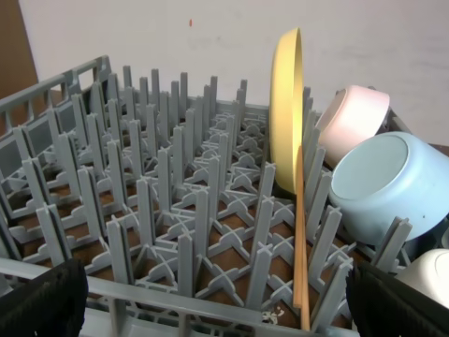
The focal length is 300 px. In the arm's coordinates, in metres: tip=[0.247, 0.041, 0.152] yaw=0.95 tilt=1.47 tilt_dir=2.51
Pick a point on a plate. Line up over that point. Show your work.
Plate: at (284, 103)
Going straight down, the gripper lands: below the picture
Gap right in the picture ≈ 0.063 m
Gap up in the picture ≈ 0.202 m
Picture right, in the arm's axes = (cos(yaw), sin(yaw)) = (cos(0.95), sin(0.95)) = (0.582, 0.813)
Picture up, in the arm's axes = (-sin(yaw), cos(yaw)) = (-0.813, 0.582)
Move = gap right · picture right + gap up · picture up = 0.063 · (0.582, 0.813) + 0.202 · (-0.813, 0.582) = (-0.128, 0.169) m
Goal = tip + move = (0.247, 0.041) + (-0.128, 0.169) = (0.119, 0.210) m
Length of the move = √((-0.128)² + 0.169²) = 0.212 m
Lined up before moving (within 0.02 m)? 0.212 ≥ 0.02, so no
